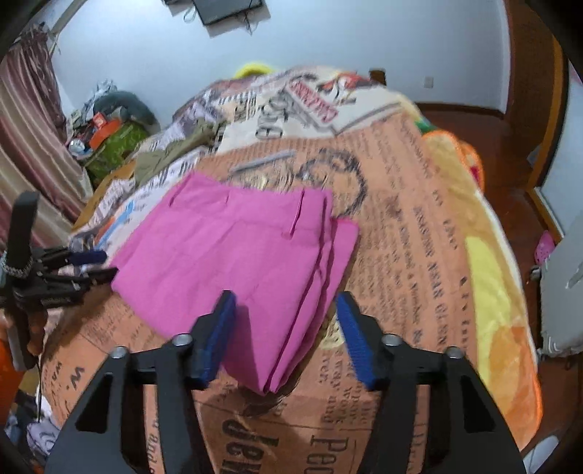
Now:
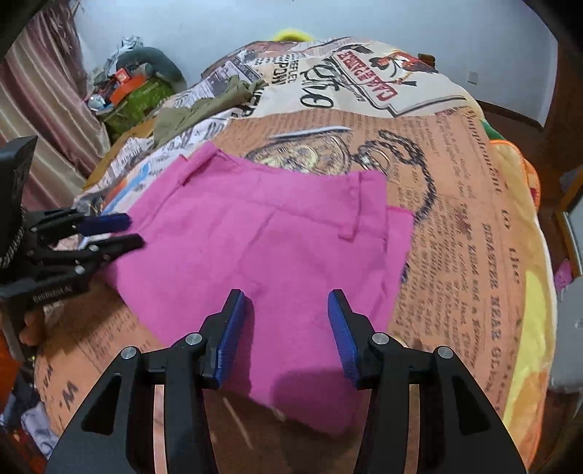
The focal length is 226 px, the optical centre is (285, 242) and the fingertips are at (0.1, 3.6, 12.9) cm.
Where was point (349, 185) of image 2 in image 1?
[293, 198]
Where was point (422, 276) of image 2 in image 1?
[351, 255]
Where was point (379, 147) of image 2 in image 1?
[318, 163]
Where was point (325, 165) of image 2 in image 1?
[272, 186]
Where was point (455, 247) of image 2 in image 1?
[385, 229]
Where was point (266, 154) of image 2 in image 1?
[228, 183]
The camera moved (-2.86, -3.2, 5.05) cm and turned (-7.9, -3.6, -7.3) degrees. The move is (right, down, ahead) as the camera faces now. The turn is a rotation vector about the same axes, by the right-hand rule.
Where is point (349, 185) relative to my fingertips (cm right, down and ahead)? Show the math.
In image 1: (293, 198)
Lens distortion: too large to triangulate
Depth ~ 15.6 cm
Right of the camera ~ 4.7 cm
Down from the camera ~ -4.1 cm
Offset = (right, down, depth) - fingertips = (4.7, -4.1, 15.6) - (0.1, 3.6, 12.9) = (4.6, -7.7, 2.7) cm
Between the fingers? no
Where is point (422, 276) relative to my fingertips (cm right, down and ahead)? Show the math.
In image 1: (351, 255)
Lens distortion: too large to triangulate
Depth ~ 14.0 cm
Right of the camera ~ 9.9 cm
Down from the camera ~ 2.5 cm
Offset = (right, down, depth) - fingertips = (9.9, 2.5, 14.0) - (0.1, 3.6, 12.9) = (9.8, -1.1, 1.1) cm
Between the fingers? no
